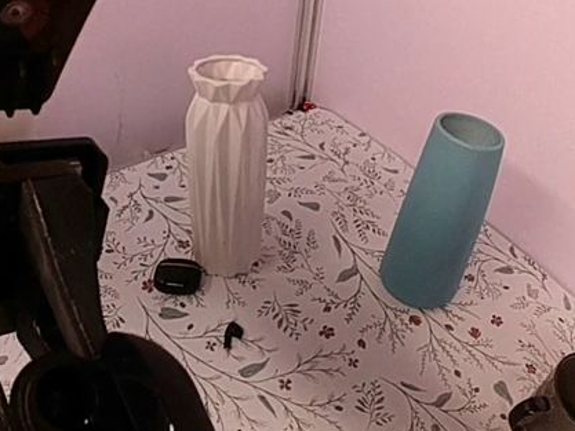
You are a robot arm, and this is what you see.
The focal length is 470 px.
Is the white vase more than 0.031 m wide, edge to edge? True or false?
true
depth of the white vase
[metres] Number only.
0.400
